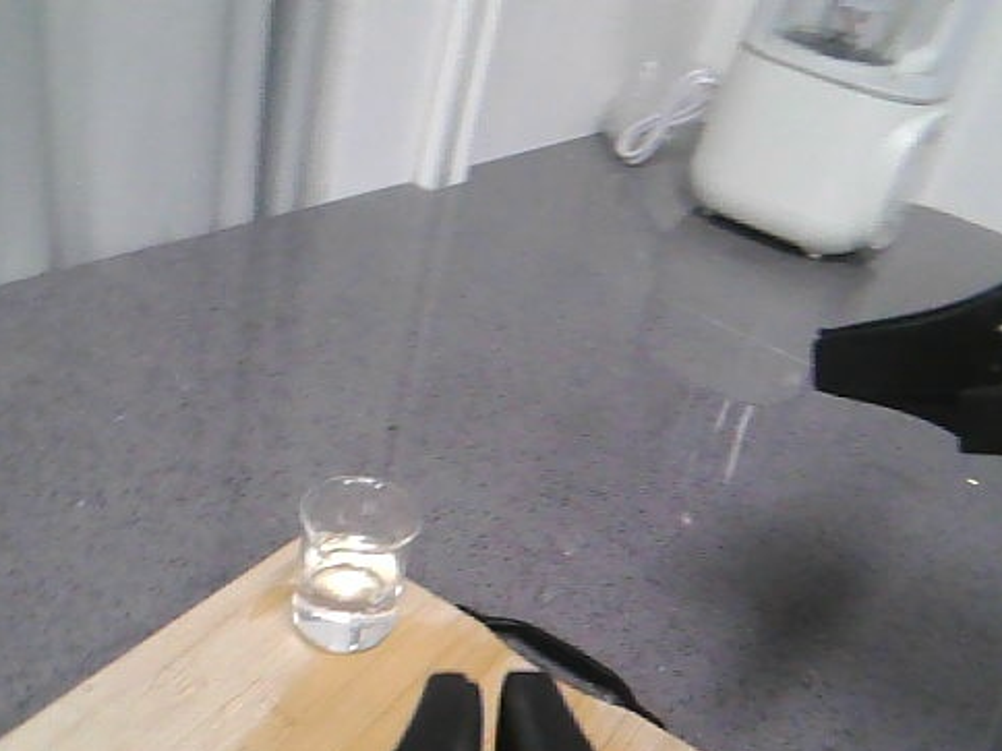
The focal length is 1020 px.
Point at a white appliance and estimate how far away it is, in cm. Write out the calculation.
Position in the image: (829, 108)
Endpoints: (737, 58), (931, 141)
Size in pixels = sqrt((931 - 737)**2 + (141 - 58)**2) = 211 px
Real size ~ 19.8 cm
Distance from the camera = focal length * real size / size in pixels = 1020 * 19.8 / 211 = 95.7 cm
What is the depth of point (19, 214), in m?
0.66
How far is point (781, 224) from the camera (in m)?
1.01
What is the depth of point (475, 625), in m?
0.47
